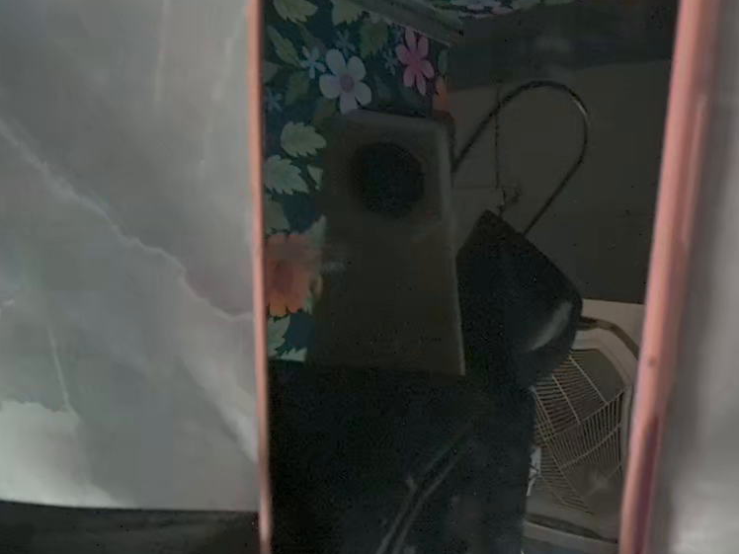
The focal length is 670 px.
Query: Straight-line distance, the surface at (171, 55) to the case at (686, 196)? Measure in cm. Digits only.
Result: 11.0
Query: Please report the distance between the lens and the case at (686, 196). Measure in cm. Digits only.
Result: 8.3
Query: In this image, which is closer: the surface at (537, 148) or the surface at (291, 124)?
Result: surface at (537, 148)
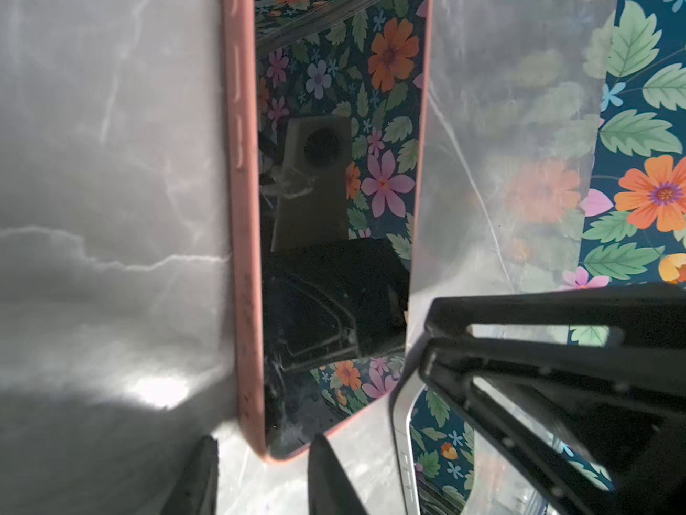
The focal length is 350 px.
Query: Straight-line distance, the surface at (439, 84) to the pink phone case at (242, 156)? Measure in cm. Digits only.
Result: 11.8
Query: Please report the distance between the lens and the surface at (439, 84). Measure in cm. Digits only.
Result: 16.7
Query: In this image, which is closer: the surface at (222, 365) or the surface at (454, 456)?
Result: surface at (222, 365)
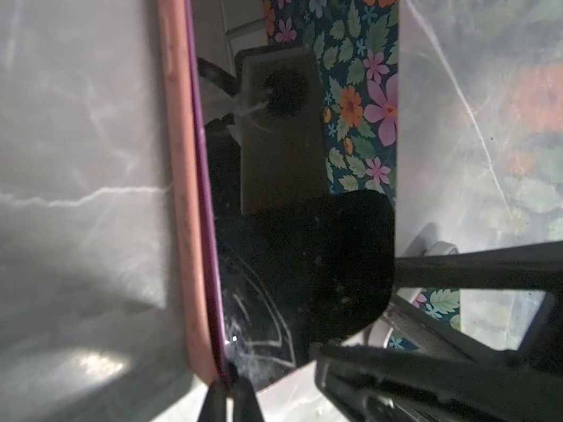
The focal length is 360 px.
Query: Straight-line distance, the surface at (195, 177) to the surface at (204, 413)? Measure in cm. Digits only.
Result: 4.9
Query: Please report the distance between the lens and the surface at (142, 27). Measure in cm. Digits only.
Result: 7.1
Query: In this image, which is closer: the surface at (438, 125) or the pink phone case at (177, 151)?
Result: pink phone case at (177, 151)
